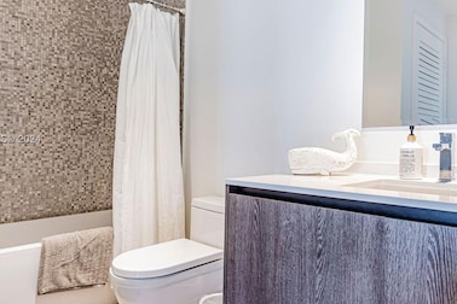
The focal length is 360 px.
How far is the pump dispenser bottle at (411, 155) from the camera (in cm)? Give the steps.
Endpoints: (410, 125), (410, 179)
Real span ≈ 19.7 cm
Apparent span = 179 - 125 = 54 px
Distance = focal length × real span / apparent span = 360 × 19.7 / 54 = 131.3 cm
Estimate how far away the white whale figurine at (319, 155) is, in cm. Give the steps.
Endpoints: (289, 170), (357, 146)
Real span ≈ 28.7 cm
Apparent span = √((357 - 289)² + (170 - 146)²) = 72 px
Distance = focal length × real span / apparent span = 360 × 28.7 / 72 = 143.5 cm
